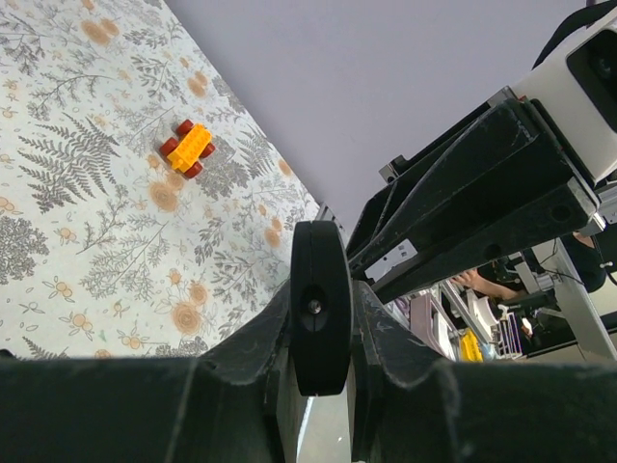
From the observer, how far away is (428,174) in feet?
0.62

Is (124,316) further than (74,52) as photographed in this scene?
No

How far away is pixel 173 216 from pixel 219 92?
1.163 ft

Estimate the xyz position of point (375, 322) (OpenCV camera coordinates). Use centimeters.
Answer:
(1.6, 2.2, 9.8)

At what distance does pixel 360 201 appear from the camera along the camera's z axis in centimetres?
95.6

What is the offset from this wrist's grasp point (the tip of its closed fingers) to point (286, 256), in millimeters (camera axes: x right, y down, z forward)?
(-46, 24, 608)

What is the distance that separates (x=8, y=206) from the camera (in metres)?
0.41

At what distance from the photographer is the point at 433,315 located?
114.3 centimetres

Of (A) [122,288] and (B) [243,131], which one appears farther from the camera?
(B) [243,131]

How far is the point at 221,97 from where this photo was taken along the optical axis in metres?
0.82

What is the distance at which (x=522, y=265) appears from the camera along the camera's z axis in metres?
1.06

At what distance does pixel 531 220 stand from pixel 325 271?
130 millimetres

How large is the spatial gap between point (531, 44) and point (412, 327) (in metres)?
0.69

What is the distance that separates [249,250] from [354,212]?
0.37 metres

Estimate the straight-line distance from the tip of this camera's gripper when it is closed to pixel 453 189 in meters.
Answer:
0.08

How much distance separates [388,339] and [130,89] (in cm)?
64.4

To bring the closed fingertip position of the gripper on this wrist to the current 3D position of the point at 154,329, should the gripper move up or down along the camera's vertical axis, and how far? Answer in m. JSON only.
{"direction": "down", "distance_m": 0.090}

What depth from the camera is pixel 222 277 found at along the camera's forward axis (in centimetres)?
59.9

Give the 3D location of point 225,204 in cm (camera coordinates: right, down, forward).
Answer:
(-13.3, -4.4, 67.9)

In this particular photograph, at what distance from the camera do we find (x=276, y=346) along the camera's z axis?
0.280 feet

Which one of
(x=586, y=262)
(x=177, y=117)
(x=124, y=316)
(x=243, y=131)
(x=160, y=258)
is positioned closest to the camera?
(x=124, y=316)

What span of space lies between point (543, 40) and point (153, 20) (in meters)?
0.69

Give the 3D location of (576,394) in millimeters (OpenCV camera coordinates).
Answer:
(21, 13, 31)

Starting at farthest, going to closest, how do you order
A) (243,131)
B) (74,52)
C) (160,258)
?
1. (243,131)
2. (74,52)
3. (160,258)

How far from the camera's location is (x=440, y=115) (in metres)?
0.82

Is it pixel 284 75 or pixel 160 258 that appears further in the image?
pixel 284 75

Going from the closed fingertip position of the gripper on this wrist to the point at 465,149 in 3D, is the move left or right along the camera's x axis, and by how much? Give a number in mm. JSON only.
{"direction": "right", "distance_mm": 63}
